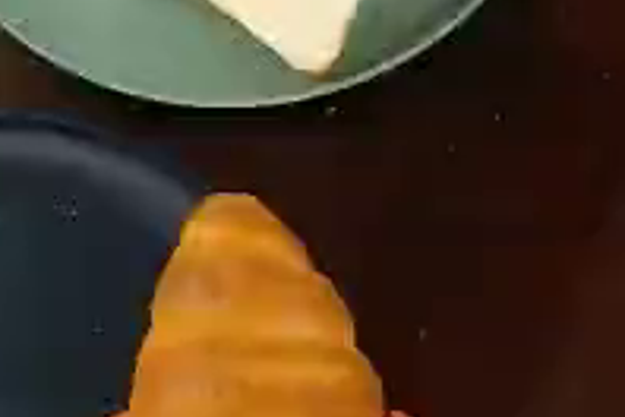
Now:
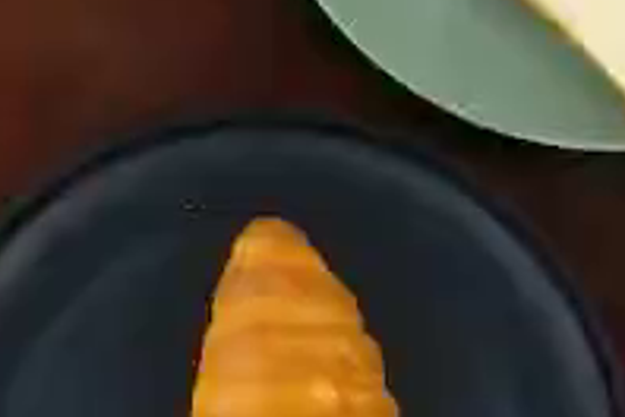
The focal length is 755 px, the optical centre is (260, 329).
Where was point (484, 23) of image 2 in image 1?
[146, 3]
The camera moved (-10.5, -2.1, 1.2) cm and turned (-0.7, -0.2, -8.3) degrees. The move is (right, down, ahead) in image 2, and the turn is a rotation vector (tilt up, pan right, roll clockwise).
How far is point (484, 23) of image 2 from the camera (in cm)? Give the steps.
Same point in image 1: (146, 3)
Lens distortion: small
With the camera's turn undone = (146, 3) rotated by (0.7, 0.2, 8.3) degrees = (197, -21)
Parallax in x = 197 - 484 = -287 px
Pixels from centre = 197 - 260 = -63 px
Depth = (focal length * move right - pixels from centre * move ahead) / parallax = (755 * (-10.5) - (-63) * 1.2) / (-287) = (-7927.5 - (-75.6)) / (-287) = -7851.9 / (-287) = 27.4 cm
